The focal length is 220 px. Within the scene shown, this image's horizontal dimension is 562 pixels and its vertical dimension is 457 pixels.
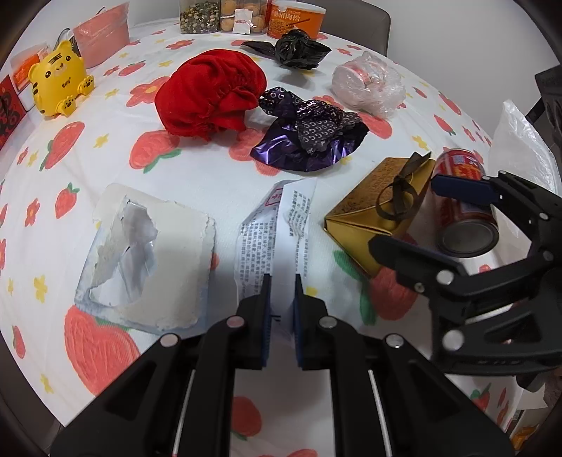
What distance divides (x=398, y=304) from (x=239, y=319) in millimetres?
119

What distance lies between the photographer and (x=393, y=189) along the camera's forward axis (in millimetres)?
117

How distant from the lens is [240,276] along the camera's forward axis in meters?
0.115

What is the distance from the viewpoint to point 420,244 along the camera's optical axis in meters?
0.158

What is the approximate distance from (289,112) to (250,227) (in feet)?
0.304

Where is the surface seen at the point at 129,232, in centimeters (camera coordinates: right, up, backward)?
(-8.1, -0.2, -9.3)

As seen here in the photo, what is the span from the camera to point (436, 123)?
259 millimetres

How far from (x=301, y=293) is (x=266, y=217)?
0.044 metres

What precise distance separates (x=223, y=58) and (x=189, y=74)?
0.082 feet

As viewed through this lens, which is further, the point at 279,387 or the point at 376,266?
the point at 376,266

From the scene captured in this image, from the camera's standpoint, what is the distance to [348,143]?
144 millimetres

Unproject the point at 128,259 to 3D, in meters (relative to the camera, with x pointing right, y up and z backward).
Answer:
(-0.078, -0.016, -0.089)

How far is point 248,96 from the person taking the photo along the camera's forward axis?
13.3 cm

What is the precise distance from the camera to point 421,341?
126 millimetres

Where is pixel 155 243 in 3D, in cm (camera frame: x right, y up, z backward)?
(-6.9, -0.8, -10.2)

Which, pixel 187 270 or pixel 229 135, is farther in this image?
pixel 229 135

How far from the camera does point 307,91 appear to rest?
214 mm

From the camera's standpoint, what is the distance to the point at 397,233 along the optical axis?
112 millimetres

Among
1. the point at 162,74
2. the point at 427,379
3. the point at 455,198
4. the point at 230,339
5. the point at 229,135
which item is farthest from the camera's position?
the point at 162,74

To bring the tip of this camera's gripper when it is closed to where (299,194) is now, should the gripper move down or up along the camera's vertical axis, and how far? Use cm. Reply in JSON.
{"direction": "up", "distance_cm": 5.3}

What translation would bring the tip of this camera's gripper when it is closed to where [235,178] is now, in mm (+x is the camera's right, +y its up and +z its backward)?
(-34, 71, -22)

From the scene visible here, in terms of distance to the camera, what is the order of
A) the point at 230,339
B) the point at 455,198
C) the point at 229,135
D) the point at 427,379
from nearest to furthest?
the point at 427,379 → the point at 230,339 → the point at 455,198 → the point at 229,135

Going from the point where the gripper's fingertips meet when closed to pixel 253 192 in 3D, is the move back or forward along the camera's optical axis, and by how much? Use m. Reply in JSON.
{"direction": "forward", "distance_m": 0.020}

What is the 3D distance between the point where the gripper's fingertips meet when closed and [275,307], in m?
0.035

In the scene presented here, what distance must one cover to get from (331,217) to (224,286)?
3.17 inches

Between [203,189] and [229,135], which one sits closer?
[203,189]
